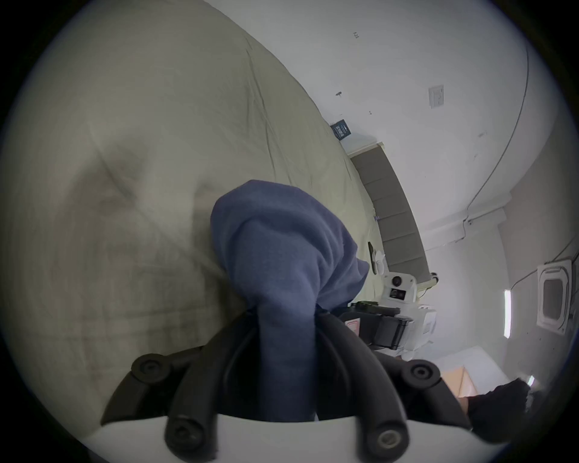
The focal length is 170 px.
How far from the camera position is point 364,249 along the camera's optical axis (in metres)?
0.583

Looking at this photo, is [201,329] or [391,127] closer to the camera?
[201,329]

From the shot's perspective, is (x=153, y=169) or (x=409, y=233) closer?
(x=153, y=169)

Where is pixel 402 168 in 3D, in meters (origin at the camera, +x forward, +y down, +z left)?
(1.638, -0.741, -1.313)

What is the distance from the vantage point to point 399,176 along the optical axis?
1.767 m

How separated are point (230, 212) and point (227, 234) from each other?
0.49 inches

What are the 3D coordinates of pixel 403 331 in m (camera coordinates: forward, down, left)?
(0.131, 0.103, -0.117)

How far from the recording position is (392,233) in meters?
1.027

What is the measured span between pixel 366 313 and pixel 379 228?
109.2 centimetres

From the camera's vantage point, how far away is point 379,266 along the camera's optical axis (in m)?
0.808

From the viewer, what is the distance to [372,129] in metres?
1.145

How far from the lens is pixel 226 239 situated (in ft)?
0.299

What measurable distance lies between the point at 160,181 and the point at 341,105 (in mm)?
1285

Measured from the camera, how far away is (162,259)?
72mm

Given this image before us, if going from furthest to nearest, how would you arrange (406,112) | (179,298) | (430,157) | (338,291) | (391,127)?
(430,157)
(391,127)
(406,112)
(338,291)
(179,298)

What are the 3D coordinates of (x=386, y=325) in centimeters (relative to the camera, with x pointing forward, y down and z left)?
(13.8, 9.5, -9.8)

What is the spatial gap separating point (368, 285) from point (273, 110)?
561mm

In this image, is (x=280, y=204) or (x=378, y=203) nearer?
(x=280, y=204)

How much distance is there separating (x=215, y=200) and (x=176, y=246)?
1.76 inches

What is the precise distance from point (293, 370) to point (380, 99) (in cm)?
144.7

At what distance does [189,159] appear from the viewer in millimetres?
99

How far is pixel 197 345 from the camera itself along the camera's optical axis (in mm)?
71

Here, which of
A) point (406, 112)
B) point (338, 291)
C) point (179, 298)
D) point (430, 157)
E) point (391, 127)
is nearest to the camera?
point (179, 298)
